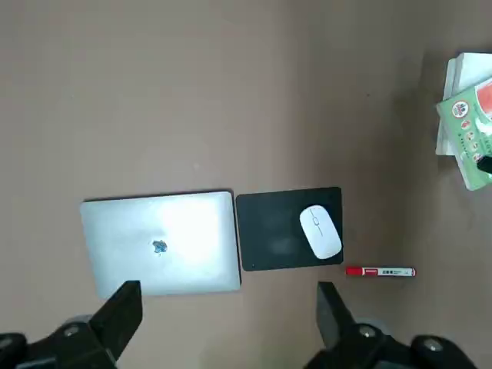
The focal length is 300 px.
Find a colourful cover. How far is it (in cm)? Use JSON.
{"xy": [465, 113], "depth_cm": 50.9}
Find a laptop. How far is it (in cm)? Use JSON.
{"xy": [173, 242], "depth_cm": 60.2}
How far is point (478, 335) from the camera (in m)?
0.642
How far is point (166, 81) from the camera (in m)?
0.552
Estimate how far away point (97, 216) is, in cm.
59.5
